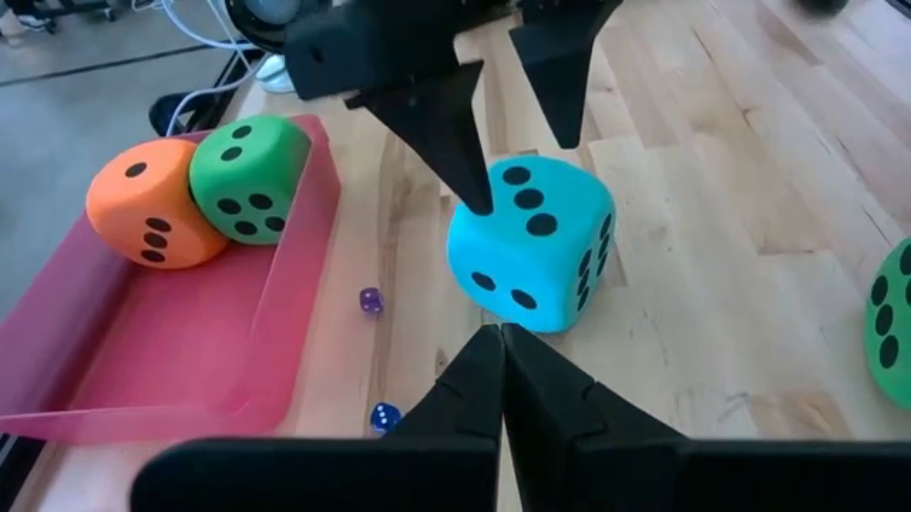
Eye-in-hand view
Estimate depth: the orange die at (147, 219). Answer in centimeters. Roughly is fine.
Depth: 34 centimeters.

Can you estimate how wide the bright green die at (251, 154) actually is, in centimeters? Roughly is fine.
It's about 8 centimeters across.

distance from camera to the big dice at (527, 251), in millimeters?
About 240 millimeters from the camera.

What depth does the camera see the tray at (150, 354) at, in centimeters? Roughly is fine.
The tray at (150, 354) sits about 34 centimeters away.

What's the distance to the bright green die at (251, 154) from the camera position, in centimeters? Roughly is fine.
34 centimeters or so.

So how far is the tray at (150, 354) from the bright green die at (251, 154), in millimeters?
168 millimeters or so.

